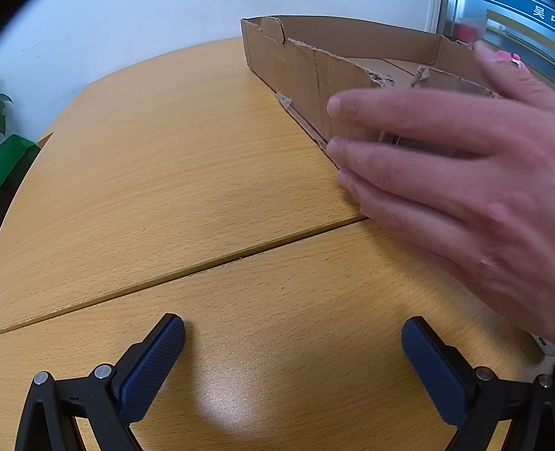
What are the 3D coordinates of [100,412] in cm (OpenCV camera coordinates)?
(-4.9, 4.9, 4.3)

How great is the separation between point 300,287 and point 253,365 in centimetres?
4.6

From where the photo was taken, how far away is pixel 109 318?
12.0 cm

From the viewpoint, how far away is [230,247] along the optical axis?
0.476ft

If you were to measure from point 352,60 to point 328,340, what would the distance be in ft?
1.439

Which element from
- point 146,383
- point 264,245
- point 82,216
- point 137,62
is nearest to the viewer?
point 146,383

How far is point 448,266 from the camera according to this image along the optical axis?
91 millimetres

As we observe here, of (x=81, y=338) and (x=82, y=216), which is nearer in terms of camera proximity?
(x=81, y=338)

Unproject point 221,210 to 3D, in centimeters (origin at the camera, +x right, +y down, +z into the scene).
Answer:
(-3.6, -1.0, 16.3)

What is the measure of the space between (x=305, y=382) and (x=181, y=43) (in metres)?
0.870

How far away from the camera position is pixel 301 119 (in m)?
0.219

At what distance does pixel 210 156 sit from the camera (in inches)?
7.94

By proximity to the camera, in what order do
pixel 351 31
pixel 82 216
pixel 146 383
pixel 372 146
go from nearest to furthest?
1. pixel 146 383
2. pixel 372 146
3. pixel 82 216
4. pixel 351 31

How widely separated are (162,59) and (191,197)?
0.607 metres

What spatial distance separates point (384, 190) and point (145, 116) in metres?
0.300

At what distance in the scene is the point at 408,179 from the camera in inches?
3.55

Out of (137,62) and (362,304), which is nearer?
(362,304)

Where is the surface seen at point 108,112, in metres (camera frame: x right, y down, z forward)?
(-0.269, -0.181, 0.316)

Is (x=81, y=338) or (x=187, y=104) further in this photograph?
(x=187, y=104)

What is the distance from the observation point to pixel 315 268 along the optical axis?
135mm

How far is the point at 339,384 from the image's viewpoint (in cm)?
9.8

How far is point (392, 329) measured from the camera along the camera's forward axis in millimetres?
111

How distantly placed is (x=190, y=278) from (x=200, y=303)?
0.054 feet
